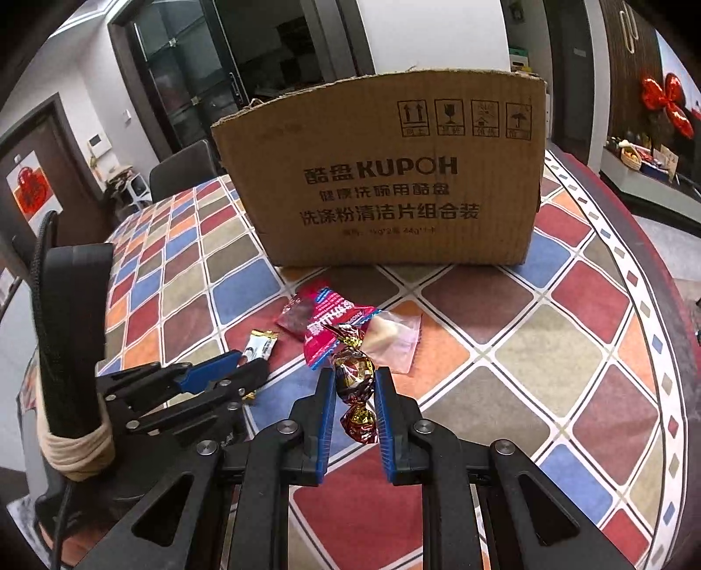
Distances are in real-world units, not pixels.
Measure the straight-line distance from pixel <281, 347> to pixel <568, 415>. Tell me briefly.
approx 20.9 cm
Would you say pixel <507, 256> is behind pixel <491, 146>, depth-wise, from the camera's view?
yes
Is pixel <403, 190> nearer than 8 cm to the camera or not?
no
